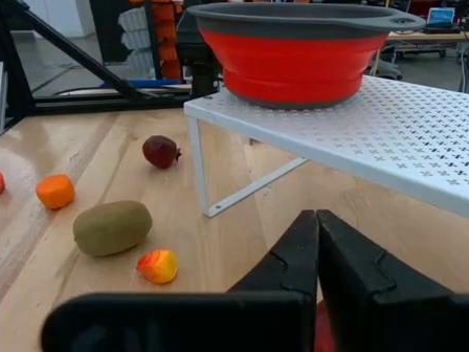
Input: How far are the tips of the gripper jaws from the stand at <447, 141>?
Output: approx 18.2 cm
